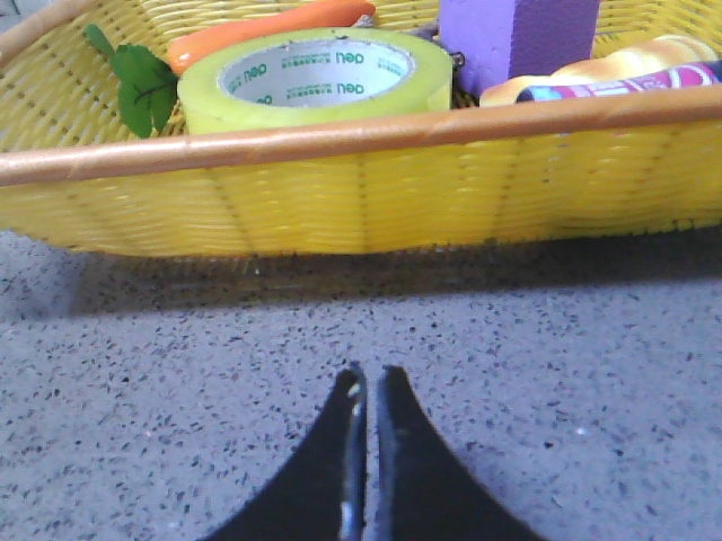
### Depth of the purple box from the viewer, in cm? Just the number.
28.8

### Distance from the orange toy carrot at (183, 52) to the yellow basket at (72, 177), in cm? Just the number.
17.8

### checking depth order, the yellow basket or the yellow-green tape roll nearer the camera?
yellow basket

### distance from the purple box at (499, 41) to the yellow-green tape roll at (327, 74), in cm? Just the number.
9.2

